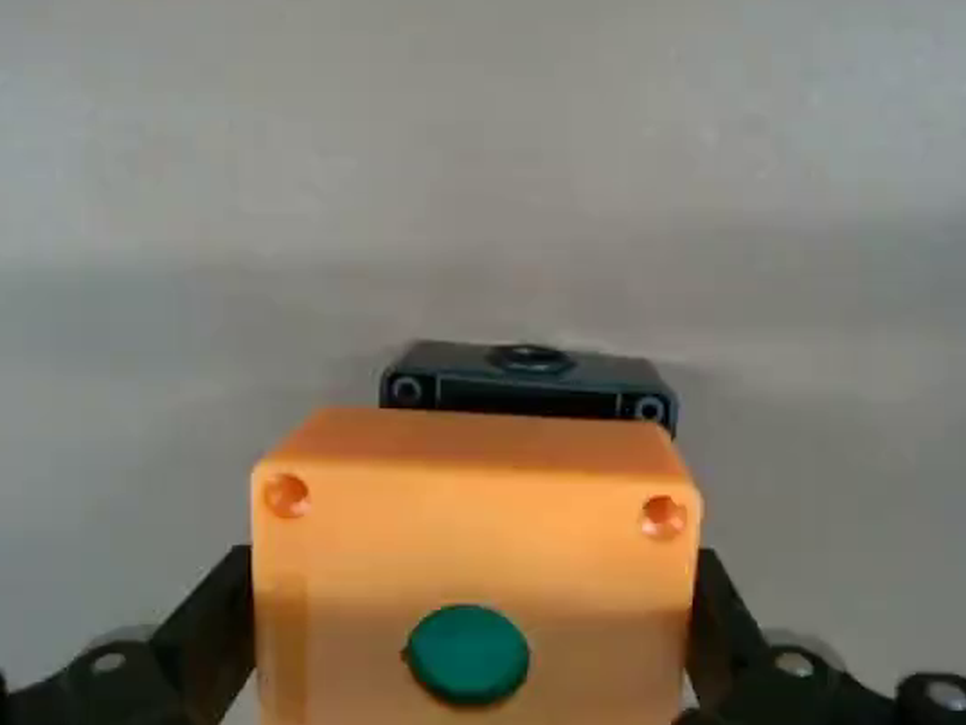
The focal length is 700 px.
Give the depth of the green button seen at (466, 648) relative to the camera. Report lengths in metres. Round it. 0.12
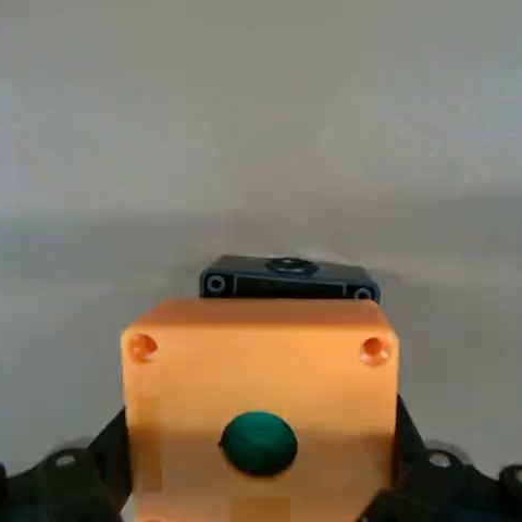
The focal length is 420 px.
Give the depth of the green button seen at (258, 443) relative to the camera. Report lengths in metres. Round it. 0.12
